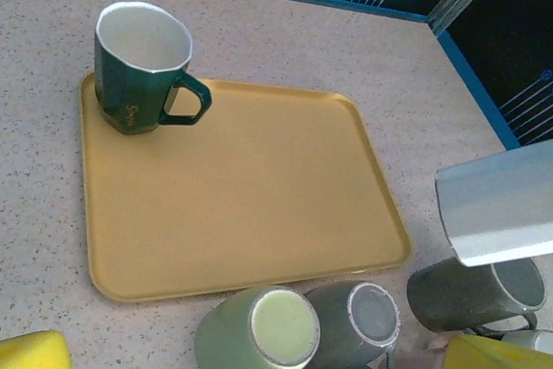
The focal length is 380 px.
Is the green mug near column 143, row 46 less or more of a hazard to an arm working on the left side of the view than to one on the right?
more

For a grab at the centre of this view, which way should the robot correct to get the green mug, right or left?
left

